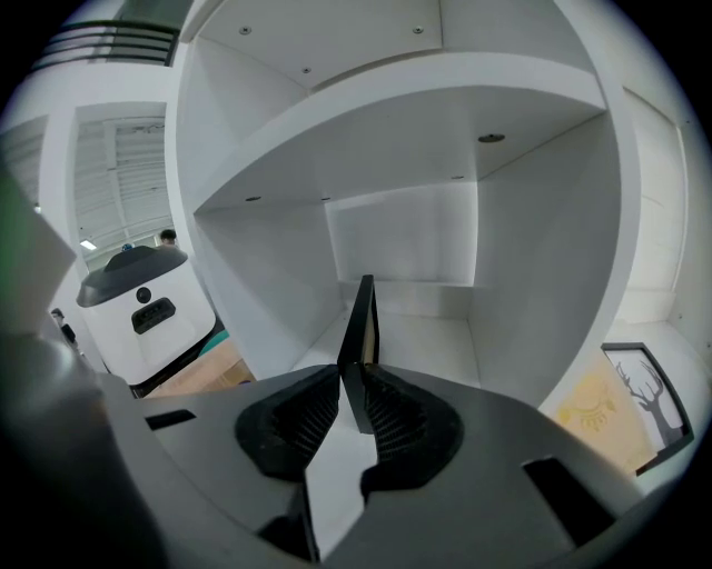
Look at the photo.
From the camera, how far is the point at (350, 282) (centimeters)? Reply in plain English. Seen from the camera, the point at (350, 282) lies at a depth of 35.6cm.
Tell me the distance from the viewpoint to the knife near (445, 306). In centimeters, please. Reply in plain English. This image doesn't seem to have a knife in it.
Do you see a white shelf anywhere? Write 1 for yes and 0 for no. 1
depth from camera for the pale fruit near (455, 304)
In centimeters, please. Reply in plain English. This image doesn't seem to have a pale fruit in it.
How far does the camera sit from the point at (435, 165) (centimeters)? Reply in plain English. The camera depth at the point at (435, 165) is 11.9cm.
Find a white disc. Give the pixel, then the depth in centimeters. This photo doesn't show any white disc.
